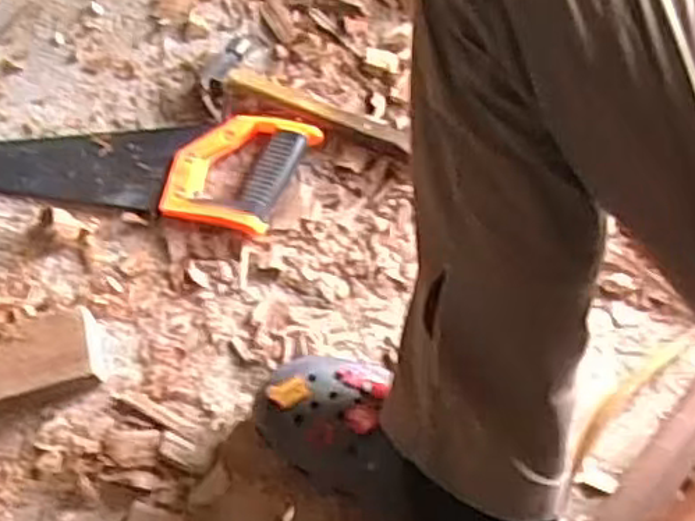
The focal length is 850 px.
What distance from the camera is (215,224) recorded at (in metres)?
0.79

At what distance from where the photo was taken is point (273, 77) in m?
0.86

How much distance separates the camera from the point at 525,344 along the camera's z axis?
22.30 inches

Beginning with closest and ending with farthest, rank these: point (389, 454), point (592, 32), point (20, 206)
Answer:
point (592, 32) < point (389, 454) < point (20, 206)

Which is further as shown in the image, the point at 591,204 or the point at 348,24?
the point at 348,24

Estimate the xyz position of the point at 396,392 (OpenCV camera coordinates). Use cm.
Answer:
(3.4, 9.1, 63.2)

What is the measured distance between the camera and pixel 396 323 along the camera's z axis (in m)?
0.78

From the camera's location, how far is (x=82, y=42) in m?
0.88

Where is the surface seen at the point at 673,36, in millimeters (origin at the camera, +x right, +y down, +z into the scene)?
(174, -120, 444)

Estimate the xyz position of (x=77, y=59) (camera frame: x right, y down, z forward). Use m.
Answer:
(-0.289, -0.215, 0.875)

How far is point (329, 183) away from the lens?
82.0 centimetres

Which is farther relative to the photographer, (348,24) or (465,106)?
(348,24)

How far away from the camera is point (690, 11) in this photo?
439 millimetres

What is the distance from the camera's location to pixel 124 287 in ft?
2.56

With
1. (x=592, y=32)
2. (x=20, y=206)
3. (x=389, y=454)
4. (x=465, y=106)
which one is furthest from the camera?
(x=20, y=206)

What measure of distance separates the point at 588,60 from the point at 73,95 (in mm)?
577

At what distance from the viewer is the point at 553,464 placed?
0.60m

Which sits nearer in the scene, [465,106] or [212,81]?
[465,106]

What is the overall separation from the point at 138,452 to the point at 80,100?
0.36m

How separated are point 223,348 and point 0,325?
190 mm

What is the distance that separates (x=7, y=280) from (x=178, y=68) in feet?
0.89

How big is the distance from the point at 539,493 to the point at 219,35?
55.5cm

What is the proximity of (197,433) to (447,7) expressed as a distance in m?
0.42
